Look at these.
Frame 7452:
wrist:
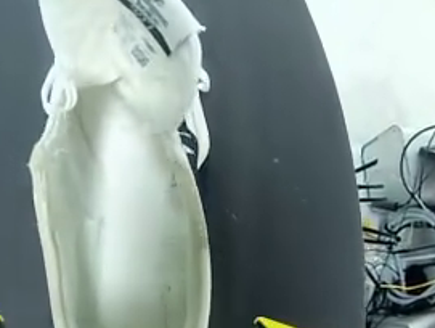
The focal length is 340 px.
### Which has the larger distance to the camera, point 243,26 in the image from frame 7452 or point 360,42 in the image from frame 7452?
That's point 360,42 in the image from frame 7452.

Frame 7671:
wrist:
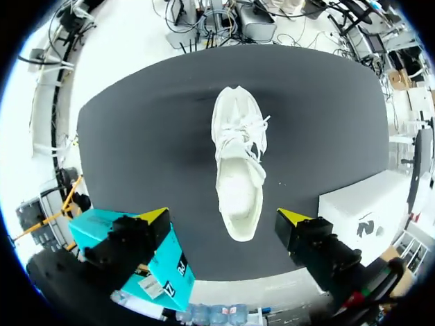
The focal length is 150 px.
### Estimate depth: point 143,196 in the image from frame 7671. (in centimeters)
It's about 36.3 cm away.

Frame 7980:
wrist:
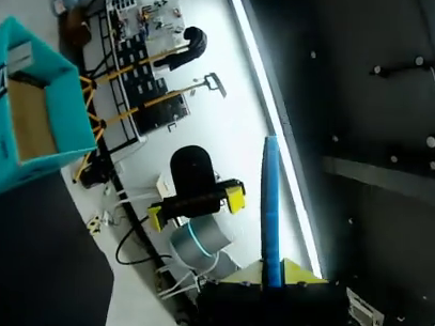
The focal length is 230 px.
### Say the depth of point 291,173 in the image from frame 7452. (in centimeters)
Close to 27.2 cm.

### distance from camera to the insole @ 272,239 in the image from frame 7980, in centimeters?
Roughly 9.3 cm from the viewpoint.

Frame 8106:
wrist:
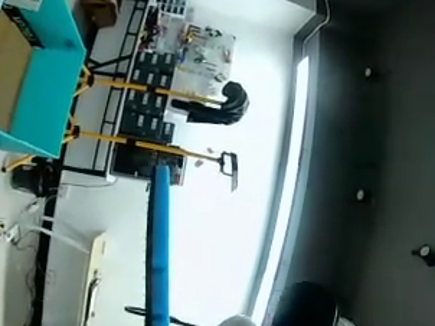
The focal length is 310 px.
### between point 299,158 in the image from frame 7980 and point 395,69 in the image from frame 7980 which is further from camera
The more distant is point 299,158 in the image from frame 7980.

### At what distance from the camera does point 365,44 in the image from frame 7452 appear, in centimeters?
It's about 146.8 cm away.

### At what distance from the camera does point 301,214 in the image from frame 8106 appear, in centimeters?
Maybe 309.1 cm.

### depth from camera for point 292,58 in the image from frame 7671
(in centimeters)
26.2 cm from the camera.

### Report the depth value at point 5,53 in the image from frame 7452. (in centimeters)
Its depth is about 24.9 cm.

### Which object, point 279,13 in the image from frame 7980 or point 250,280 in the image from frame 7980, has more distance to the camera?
Point 279,13 in the image from frame 7980 is further away.

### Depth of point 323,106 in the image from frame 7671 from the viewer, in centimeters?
That's 27.4 cm.

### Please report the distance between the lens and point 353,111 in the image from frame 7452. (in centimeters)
About 128.9 cm.

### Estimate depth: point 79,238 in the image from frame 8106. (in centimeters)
It's about 284.2 cm away.

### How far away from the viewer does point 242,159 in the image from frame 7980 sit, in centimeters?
I'd say 326.2 cm.

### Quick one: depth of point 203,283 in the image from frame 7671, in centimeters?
It's 40.2 cm away.

